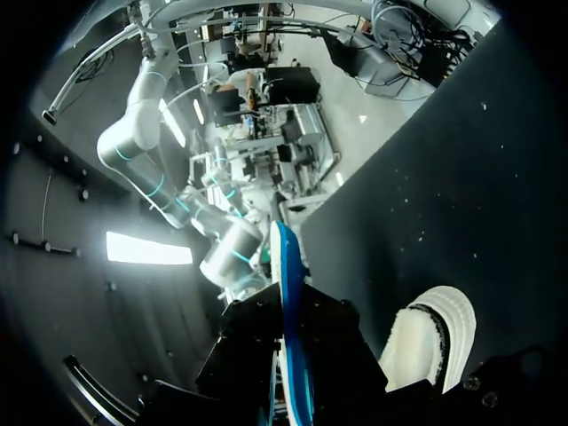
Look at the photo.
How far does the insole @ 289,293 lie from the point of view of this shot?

Around 4 in.

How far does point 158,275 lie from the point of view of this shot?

Around 115 in.

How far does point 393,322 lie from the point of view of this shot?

Around 8 in.

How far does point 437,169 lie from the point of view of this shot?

Around 5 in.

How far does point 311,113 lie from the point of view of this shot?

Around 70 in.

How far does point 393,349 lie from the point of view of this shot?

Around 5 in.

